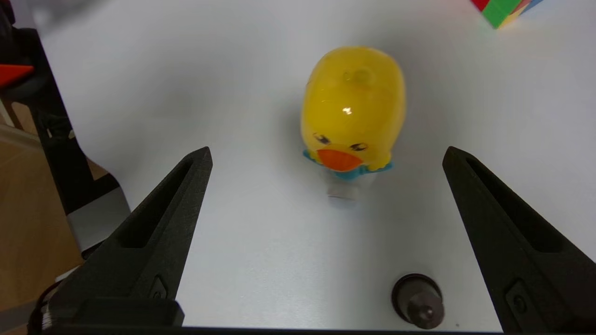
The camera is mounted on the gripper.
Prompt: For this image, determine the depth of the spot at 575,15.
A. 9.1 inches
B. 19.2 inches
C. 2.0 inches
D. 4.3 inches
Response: A

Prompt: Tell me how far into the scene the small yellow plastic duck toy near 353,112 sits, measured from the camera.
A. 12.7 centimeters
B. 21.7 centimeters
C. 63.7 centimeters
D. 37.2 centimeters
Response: A

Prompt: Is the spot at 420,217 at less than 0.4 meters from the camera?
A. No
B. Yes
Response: B

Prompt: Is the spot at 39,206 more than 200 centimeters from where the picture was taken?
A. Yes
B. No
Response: B

